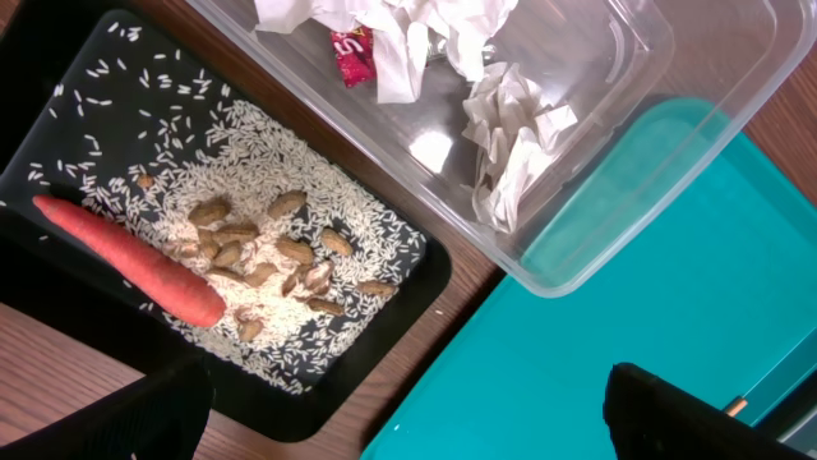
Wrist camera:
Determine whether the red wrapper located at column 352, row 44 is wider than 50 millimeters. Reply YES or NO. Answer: NO
